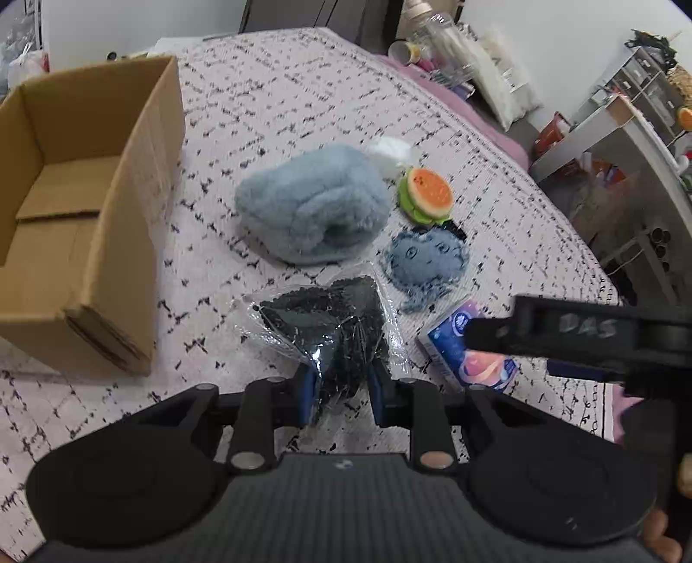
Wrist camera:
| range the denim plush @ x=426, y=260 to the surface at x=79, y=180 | 28.7 cm. |
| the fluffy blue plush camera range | 17.1 cm. |
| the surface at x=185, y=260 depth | 19.7 cm. |
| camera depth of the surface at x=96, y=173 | 19.4 cm. |
